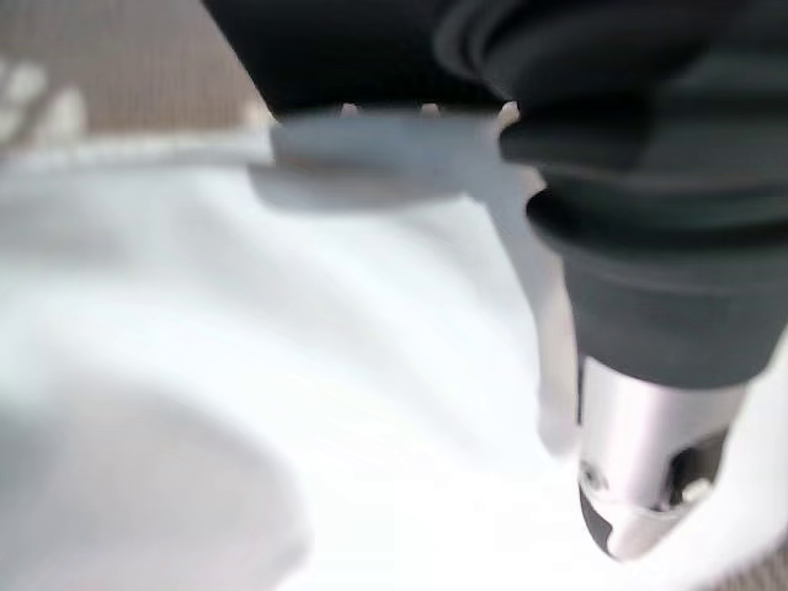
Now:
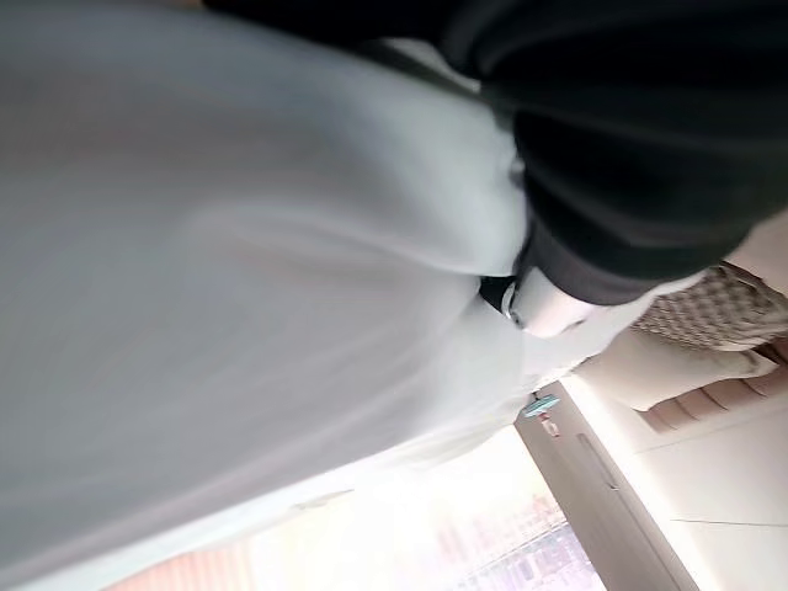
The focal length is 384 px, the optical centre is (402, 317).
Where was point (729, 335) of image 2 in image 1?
out of view
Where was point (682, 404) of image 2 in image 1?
out of view
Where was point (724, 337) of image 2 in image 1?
out of view
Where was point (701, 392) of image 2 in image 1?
out of view
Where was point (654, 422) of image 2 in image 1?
out of view
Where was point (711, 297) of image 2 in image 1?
out of view
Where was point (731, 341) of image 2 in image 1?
out of view
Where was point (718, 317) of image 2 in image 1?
out of view
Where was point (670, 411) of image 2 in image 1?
out of view
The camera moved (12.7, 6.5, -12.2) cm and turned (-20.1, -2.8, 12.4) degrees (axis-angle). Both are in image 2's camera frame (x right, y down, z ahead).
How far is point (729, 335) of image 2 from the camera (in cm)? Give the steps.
Same point in image 1: out of view, so can't triangulate
Estimated depth ≈ 78.7 cm
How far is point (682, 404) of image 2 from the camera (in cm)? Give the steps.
Same point in image 1: out of view, so can't triangulate
Estimated depth ≈ 107.1 cm
